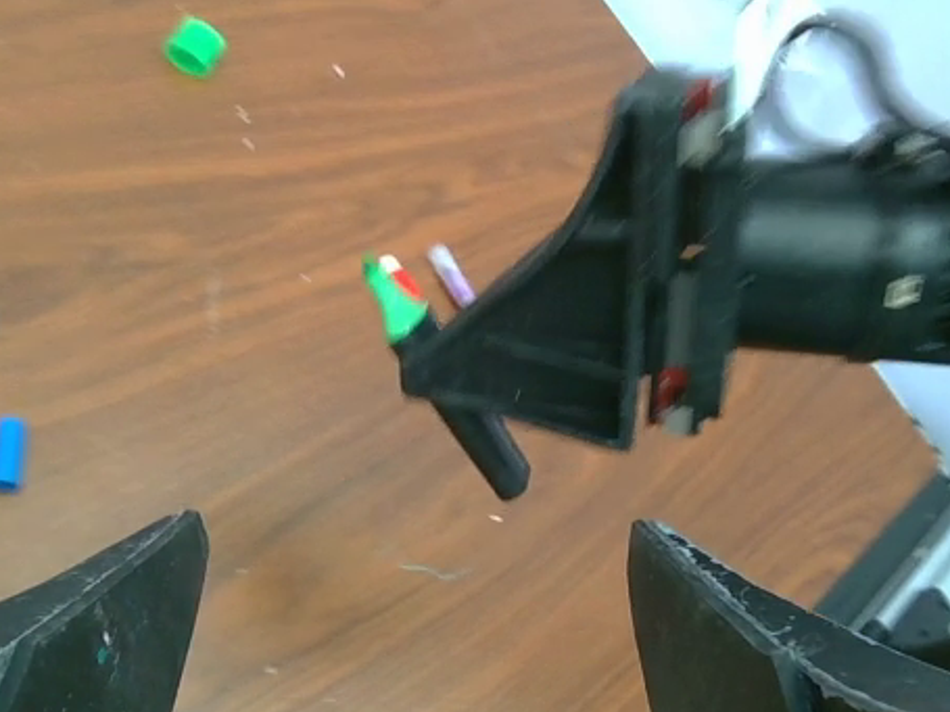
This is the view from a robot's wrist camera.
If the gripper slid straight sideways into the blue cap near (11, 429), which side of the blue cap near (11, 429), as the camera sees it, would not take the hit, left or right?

Left

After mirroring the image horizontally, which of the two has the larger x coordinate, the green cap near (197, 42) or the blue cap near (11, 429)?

The blue cap

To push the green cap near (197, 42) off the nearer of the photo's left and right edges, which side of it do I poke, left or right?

Right

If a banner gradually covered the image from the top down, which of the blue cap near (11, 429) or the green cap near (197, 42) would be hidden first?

The green cap

